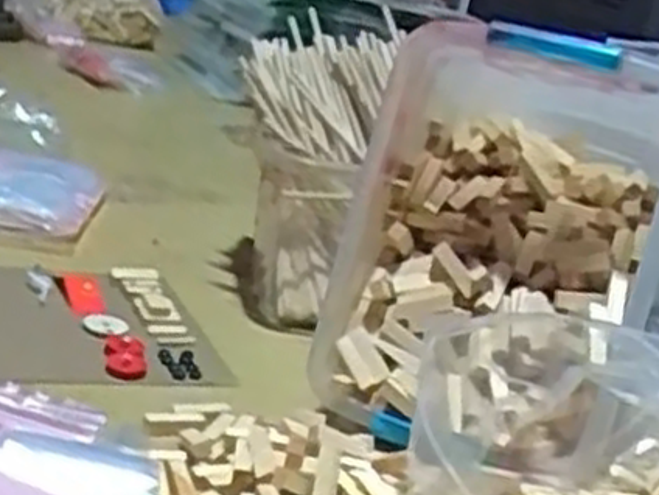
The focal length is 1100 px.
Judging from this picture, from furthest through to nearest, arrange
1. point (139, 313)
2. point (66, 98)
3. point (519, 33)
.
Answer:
point (66, 98) → point (139, 313) → point (519, 33)

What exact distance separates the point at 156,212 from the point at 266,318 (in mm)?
224

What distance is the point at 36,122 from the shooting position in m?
1.203

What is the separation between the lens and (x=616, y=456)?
683 millimetres

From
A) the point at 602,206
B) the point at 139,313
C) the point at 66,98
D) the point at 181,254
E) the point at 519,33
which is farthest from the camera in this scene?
the point at 66,98

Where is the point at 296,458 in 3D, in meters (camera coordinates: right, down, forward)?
(-0.020, 0.124, 0.641)

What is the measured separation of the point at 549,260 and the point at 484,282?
0.048 meters

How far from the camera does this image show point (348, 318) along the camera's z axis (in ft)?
2.416

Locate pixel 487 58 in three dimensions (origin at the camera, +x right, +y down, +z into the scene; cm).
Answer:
(10.2, -12.2, 72.0)

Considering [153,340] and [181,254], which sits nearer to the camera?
[153,340]

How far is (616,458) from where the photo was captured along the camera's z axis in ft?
2.238

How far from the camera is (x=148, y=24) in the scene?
189.6cm

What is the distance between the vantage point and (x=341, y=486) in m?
0.638

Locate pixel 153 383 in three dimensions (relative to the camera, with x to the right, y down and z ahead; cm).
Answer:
(-12.2, 9.4, 75.2)

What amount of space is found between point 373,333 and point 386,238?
0.209ft

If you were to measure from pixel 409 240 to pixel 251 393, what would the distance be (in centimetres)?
15.0

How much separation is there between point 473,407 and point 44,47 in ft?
3.986

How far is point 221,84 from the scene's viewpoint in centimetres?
173.1

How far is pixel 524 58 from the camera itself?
2.314ft

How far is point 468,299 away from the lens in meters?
0.717

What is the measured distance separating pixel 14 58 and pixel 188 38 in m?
0.299

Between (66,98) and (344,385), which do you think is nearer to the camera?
(344,385)

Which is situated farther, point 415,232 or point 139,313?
point 139,313
